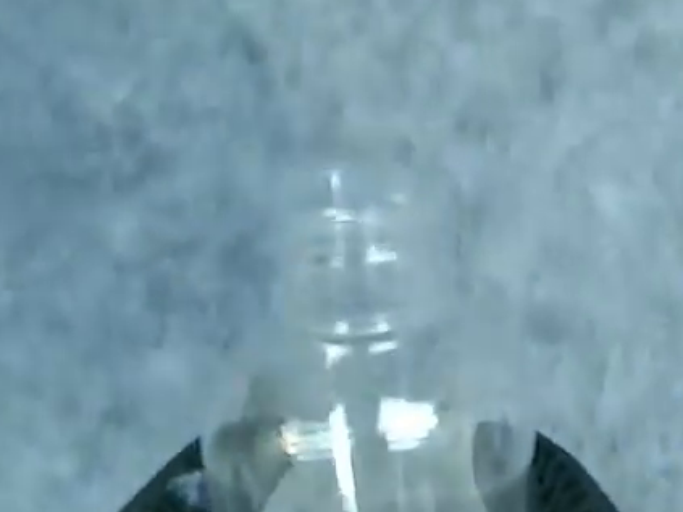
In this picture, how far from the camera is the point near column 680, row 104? 11.5 centimetres.
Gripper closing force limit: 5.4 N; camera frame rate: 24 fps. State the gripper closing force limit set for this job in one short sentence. The gripper closing force limit is 5.4 N.
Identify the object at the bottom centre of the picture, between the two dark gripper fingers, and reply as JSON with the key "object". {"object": "clear bottle"}
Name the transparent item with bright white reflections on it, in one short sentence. It looks like a clear bottle.
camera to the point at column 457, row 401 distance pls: 12.1 centimetres.
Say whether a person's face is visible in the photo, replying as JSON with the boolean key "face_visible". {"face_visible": false}
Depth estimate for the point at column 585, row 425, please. 12.9 centimetres.
